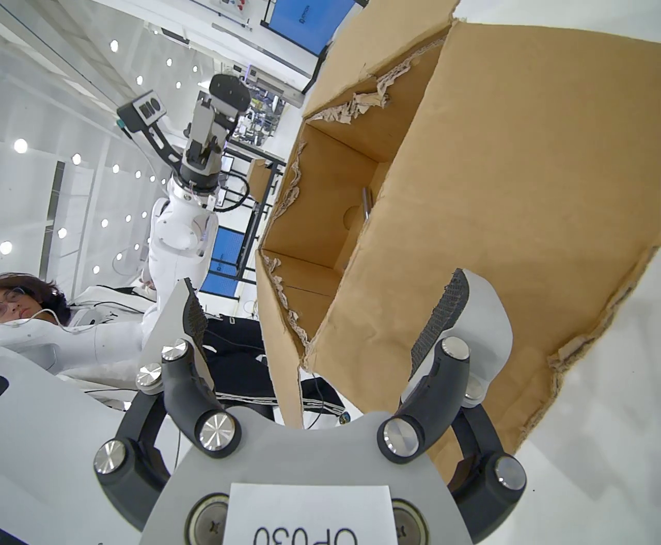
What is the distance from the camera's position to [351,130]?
1.133 feet

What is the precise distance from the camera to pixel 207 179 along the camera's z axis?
37.4 cm

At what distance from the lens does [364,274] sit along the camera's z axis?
0.162 meters

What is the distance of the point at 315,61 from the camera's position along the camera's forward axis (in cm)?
381.3

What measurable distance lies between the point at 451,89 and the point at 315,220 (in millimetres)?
345

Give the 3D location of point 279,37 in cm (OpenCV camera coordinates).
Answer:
(-54.1, -341.9, 356.2)

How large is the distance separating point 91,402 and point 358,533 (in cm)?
52.8

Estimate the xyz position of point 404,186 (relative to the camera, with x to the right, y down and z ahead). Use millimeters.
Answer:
(52, -46, 144)

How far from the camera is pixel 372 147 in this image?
0.386 metres

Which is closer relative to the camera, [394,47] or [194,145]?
[394,47]

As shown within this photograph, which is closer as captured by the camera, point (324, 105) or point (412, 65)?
point (412, 65)

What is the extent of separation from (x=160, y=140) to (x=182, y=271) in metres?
0.232

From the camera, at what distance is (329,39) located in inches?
133.67

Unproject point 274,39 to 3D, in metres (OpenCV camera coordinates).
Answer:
(-0.618, -3.380, 3.558)

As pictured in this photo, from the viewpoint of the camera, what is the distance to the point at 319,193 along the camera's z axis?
443 mm

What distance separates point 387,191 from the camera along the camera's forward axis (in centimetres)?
15.1

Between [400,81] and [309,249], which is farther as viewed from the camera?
[309,249]

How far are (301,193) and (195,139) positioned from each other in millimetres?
180

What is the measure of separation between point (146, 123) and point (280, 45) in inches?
179.32

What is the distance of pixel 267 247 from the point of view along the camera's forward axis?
0.453 m

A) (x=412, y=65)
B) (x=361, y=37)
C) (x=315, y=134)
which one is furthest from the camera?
(x=315, y=134)

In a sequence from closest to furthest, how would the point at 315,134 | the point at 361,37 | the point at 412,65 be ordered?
the point at 412,65
the point at 361,37
the point at 315,134

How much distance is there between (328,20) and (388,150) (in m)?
4.096
